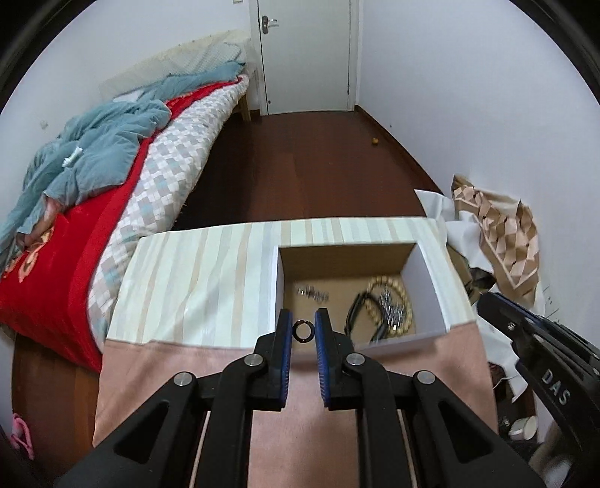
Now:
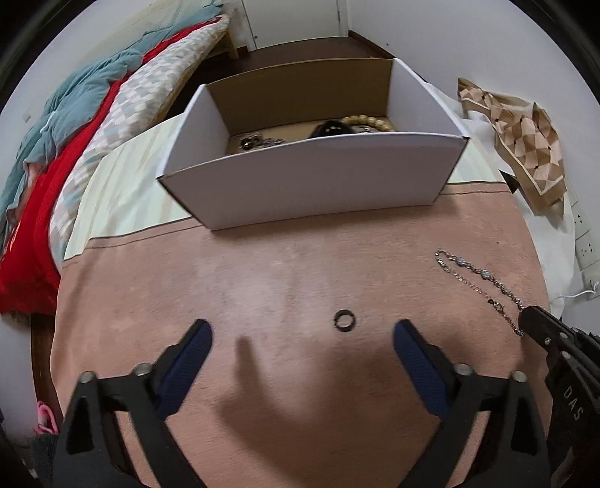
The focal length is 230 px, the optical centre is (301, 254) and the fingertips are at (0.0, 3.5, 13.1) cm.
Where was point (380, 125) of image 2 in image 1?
[395, 286]
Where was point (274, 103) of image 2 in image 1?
[325, 265]
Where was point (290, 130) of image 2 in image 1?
[332, 284]
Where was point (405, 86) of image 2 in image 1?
[418, 269]
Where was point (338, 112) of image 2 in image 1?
[367, 272]
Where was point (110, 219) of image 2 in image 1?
[176, 326]
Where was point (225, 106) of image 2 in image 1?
[288, 262]
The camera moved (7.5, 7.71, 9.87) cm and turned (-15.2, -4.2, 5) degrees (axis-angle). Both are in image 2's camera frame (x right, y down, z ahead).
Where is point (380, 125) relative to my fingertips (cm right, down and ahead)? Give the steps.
Match in image 1: (395, 286)
Lens distortion: too large to triangulate
Depth by eye ≈ 18.5 cm
Right of the camera ≈ 7.4 cm
Down from the camera ≈ -12.3 cm
From the fingertips = (right, down, depth) − fingertips = (7.4, -12.3, 18.5) − (0.0, 3.5, 13.1) = (7.4, -15.8, 5.4) cm
Between the fingers? no
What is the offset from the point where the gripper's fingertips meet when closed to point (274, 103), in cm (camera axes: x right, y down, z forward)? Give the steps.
Match in image 1: (325, 265)
Lens distortion: too large to triangulate
Depth by eye ≈ 18.4 cm
Right of the camera ≈ -2.6 cm
Down from the camera ≈ -14.4 cm
From the fingertips = (right, down, depth) − fingertips = (-2.6, -14.4, 18.4) − (0.0, 3.5, 13.1) = (-2.6, -17.9, 5.3) cm
Between the fingers? no
